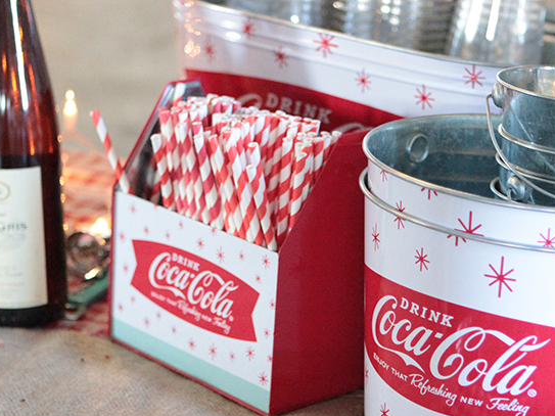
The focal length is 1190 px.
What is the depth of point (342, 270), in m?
0.90
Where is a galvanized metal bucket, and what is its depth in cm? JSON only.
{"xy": [519, 367], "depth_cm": 74.6}
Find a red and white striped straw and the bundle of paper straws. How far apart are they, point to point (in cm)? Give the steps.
Red and white striped straw: at (242, 186), depth ≈ 87.0 cm
Bundle of paper straws: at (237, 166), depth ≈ 86.9 cm
Difference across the image ≈ 1.5 cm
Depth difference = 87.0 − 86.9 = 0.1 cm
Straight-line distance = √(difference across the image² + depth difference²) = √(1.5² + 0.1²) = 1.5 cm
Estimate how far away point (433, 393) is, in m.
0.78
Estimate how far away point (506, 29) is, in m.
1.00
